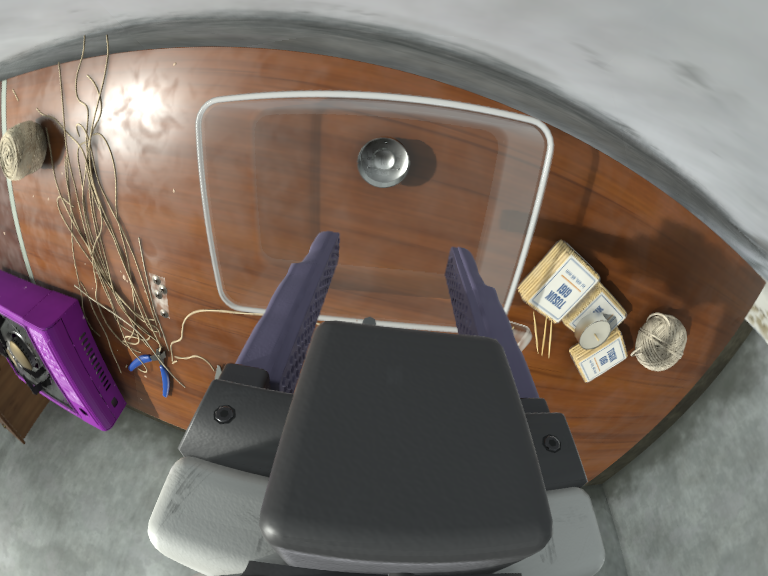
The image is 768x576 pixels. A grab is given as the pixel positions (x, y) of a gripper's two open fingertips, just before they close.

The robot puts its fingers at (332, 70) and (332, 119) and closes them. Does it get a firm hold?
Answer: Yes

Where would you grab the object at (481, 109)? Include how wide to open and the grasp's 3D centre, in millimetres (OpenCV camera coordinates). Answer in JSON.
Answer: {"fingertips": [[372, 116], [375, 76]], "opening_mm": 28, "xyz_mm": [-7, -124, 186]}

